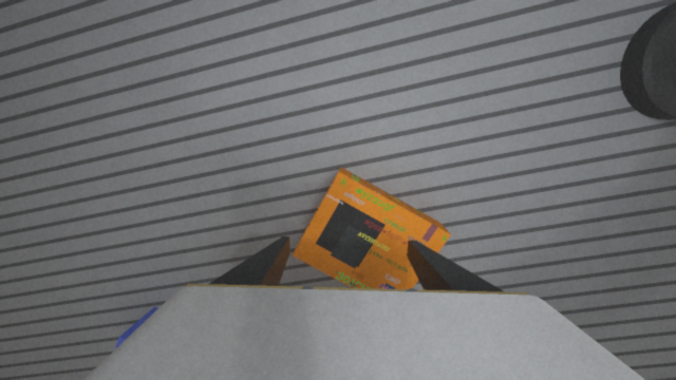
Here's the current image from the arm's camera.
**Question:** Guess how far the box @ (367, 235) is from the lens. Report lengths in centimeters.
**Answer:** It's roughly 22.2 centimeters from the lens.

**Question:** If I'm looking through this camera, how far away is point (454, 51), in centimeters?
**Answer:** Maybe 21.5 centimeters.

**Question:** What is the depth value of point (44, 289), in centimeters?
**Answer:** I'd say 30.0 centimeters.

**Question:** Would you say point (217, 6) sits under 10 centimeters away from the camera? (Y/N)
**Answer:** N

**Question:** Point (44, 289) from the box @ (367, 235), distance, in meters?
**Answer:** I'd say 0.383 meters.

